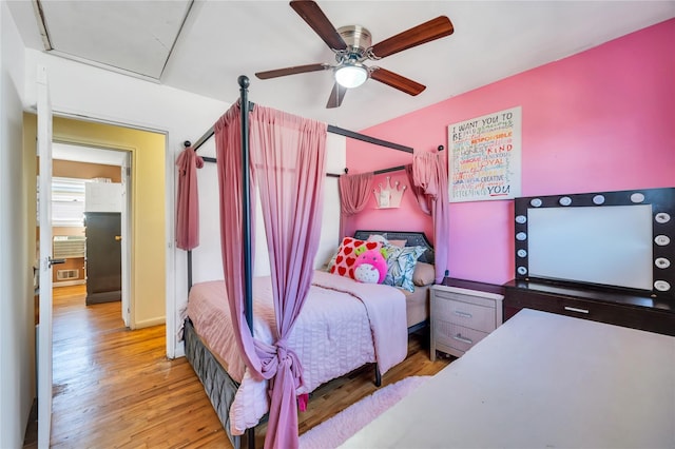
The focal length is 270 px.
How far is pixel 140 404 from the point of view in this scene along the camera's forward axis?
1.93m

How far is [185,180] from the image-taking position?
2.46 meters

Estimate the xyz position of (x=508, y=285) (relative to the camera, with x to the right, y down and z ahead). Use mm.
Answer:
(1341, 474, 2098)

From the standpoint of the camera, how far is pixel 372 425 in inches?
19.8

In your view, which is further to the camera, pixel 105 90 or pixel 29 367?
pixel 105 90

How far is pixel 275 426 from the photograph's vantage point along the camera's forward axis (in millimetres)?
1404

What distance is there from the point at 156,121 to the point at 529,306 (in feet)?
11.5

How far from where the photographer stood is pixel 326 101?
3000 millimetres

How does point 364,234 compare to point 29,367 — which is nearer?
point 29,367

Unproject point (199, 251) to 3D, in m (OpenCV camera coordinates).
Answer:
(-1.42, 0.28, 2.77)

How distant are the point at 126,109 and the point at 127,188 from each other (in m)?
1.53

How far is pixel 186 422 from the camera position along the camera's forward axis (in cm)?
176

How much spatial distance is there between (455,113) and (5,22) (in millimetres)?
3321

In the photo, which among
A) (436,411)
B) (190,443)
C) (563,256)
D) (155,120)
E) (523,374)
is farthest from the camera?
(155,120)

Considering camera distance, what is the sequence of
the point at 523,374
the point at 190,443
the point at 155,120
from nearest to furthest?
the point at 523,374, the point at 190,443, the point at 155,120

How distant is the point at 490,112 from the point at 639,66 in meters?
0.93

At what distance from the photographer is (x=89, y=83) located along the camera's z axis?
221 cm

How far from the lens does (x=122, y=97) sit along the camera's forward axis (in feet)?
7.70

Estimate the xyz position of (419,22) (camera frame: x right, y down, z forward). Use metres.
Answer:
(0.55, -1.35, 1.79)

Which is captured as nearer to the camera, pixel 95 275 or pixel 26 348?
pixel 26 348

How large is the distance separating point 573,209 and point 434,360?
5.61 ft

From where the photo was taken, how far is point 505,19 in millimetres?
1740

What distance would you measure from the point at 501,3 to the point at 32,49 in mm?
3279
